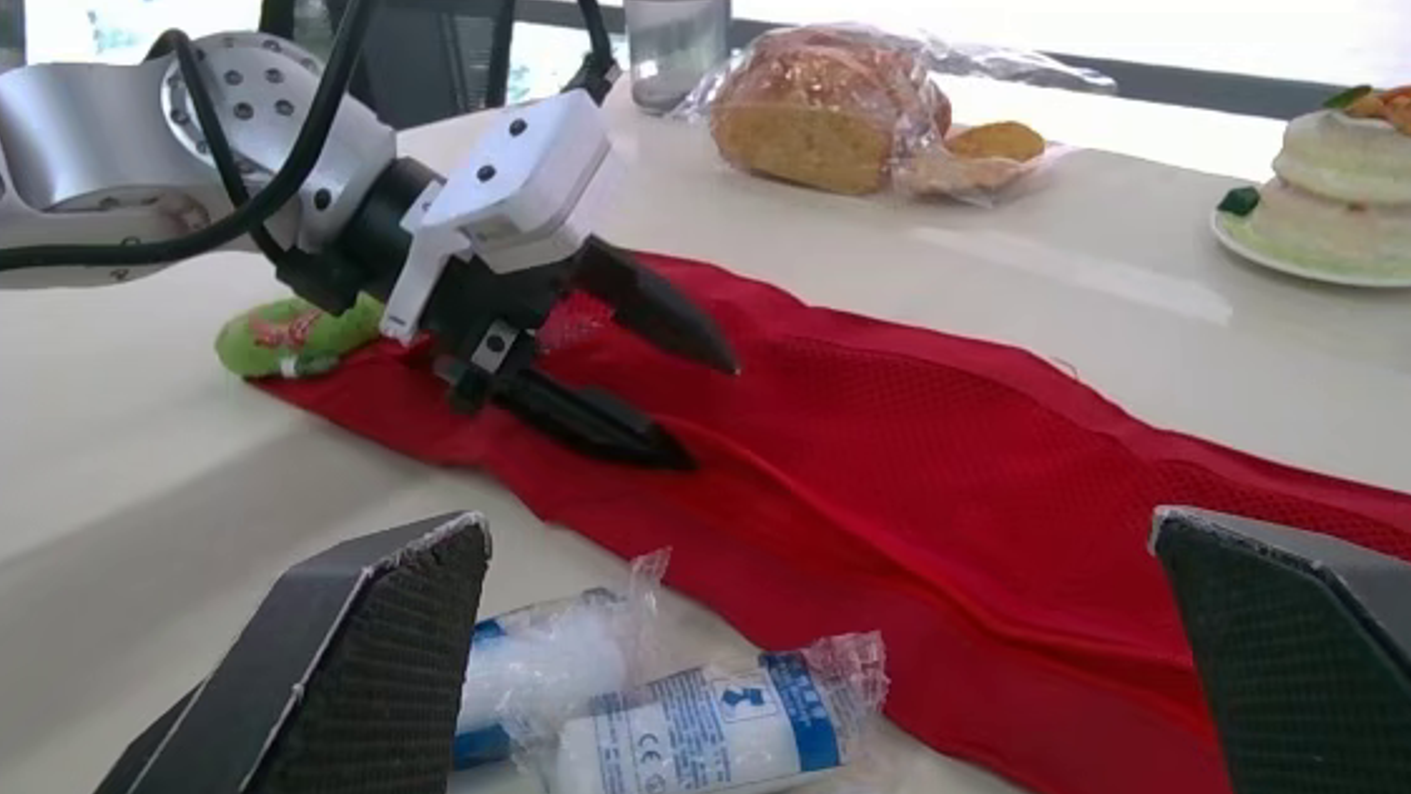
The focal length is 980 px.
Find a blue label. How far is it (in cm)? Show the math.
Location: (787, 667)
Edge pixels: (783, 655), (826, 768)
Apparent size = √((826 - 783)² + (768 - 655)²) = 121 px
True size ≈ 3.1 cm
Distance from the camera = focal length · true size / apparent size = 980 · 3.1 / 121 = 25.1 cm
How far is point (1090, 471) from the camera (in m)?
0.327
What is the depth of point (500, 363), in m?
0.342
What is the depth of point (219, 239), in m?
0.291
